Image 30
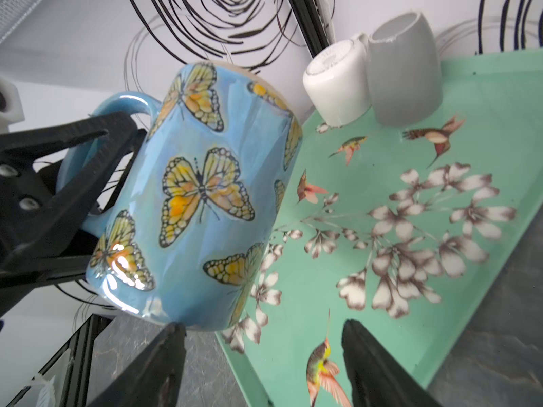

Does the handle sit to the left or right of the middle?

left

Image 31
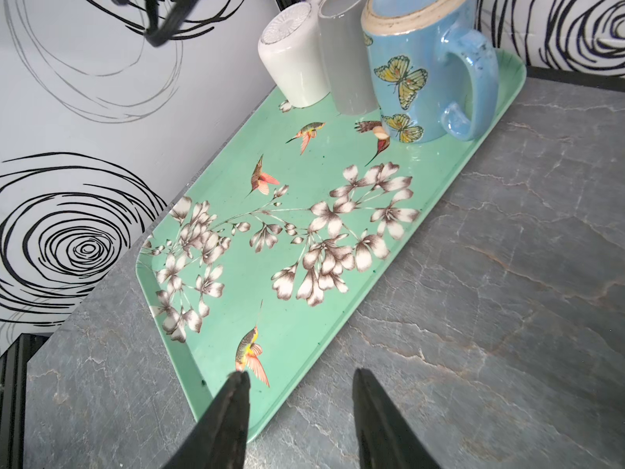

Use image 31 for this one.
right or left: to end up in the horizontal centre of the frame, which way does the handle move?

left

